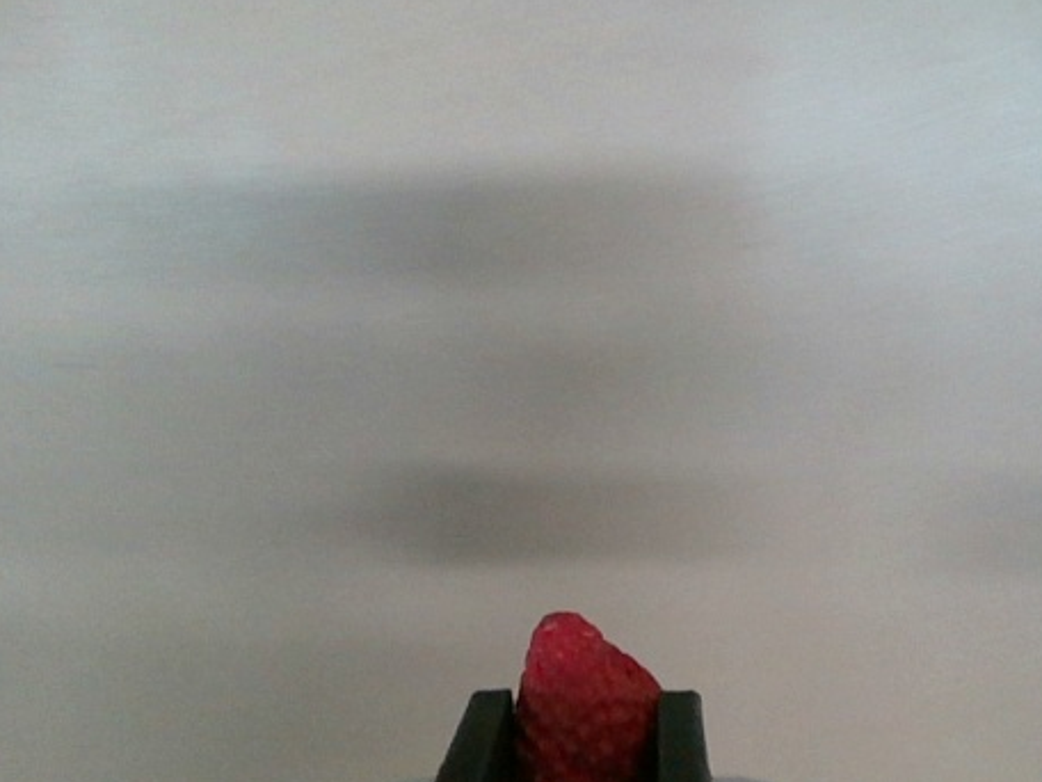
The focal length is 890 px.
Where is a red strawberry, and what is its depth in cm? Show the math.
Position in the image: (588, 698)
Edge pixels: (516, 719), (653, 726)
Size in pixels = sqrt((653 - 516)^2 + (726 - 719)^2) = 137 px
Physical size: about 2.3 cm
Distance = focal length * physical size / size in pixels = 890 * 2.3 / 137 = 14.9 cm
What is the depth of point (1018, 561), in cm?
28.5
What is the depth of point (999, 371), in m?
0.270
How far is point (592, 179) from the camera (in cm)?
26.8
